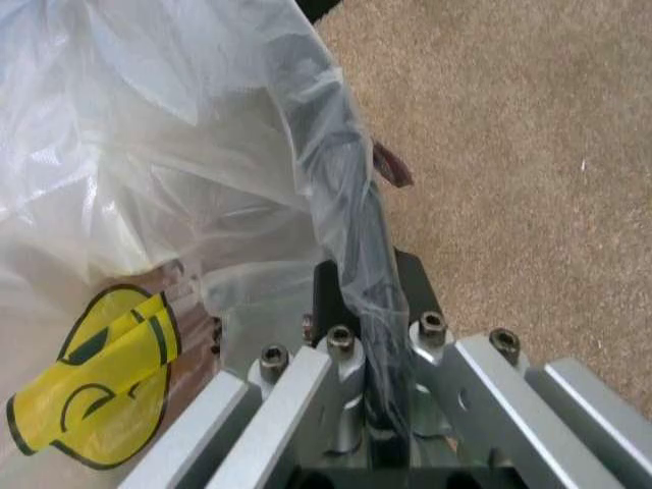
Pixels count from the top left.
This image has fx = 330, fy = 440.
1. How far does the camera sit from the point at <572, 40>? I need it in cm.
Approximately 33.8 cm.
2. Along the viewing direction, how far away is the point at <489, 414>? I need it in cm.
Approximately 6.9 cm.
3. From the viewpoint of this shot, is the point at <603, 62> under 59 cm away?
Yep.
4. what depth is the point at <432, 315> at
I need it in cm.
Approximately 9.4 cm.
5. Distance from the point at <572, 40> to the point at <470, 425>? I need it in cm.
Approximately 39.4 cm.
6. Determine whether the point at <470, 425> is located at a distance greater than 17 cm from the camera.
Nope.
